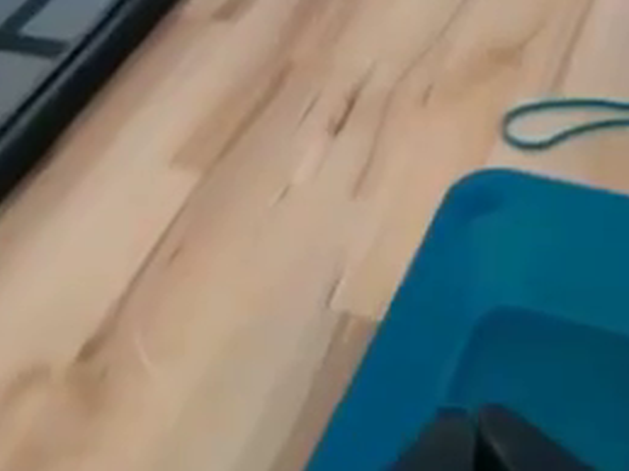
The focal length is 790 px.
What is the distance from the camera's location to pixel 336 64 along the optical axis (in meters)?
0.442

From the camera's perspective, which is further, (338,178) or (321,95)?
(321,95)

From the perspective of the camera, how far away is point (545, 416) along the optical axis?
276mm

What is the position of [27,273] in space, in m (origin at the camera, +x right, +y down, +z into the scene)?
(-0.132, 0.018, 0.382)

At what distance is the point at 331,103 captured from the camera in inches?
16.58

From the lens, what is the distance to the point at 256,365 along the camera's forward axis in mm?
321

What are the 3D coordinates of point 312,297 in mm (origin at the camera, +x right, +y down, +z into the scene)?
(0, 27, 338)

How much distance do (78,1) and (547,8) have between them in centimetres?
207.7

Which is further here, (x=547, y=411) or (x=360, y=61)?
(x=360, y=61)

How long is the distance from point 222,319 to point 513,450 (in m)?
0.262

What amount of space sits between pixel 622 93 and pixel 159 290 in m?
0.242

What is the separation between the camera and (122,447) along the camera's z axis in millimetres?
309

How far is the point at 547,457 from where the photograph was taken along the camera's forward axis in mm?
83

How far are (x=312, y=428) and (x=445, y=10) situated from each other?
0.879 feet

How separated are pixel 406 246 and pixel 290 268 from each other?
5.2cm

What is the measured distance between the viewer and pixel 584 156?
0.360m

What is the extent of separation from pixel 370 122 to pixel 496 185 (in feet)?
0.447

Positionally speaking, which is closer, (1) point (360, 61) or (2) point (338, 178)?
(2) point (338, 178)

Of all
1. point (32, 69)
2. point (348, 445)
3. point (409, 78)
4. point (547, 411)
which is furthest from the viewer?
point (32, 69)

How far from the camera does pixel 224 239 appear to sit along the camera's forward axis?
14.63 inches

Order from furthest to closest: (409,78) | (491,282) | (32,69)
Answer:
(32,69) → (409,78) → (491,282)

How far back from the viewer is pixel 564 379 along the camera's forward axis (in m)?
0.284

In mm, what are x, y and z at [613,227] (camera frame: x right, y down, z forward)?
(105, -3, 268)
